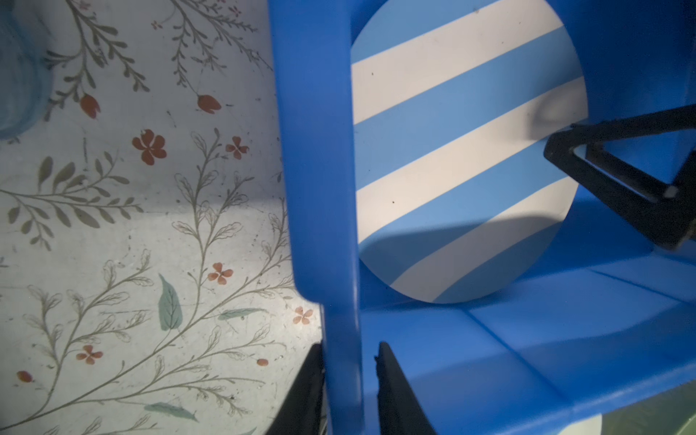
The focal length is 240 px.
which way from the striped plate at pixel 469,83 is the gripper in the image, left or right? left
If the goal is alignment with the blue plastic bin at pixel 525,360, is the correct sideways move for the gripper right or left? right
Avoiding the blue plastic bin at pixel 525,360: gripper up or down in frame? up
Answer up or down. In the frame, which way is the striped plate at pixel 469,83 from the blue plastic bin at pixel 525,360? up
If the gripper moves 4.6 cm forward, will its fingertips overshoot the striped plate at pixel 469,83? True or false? False.
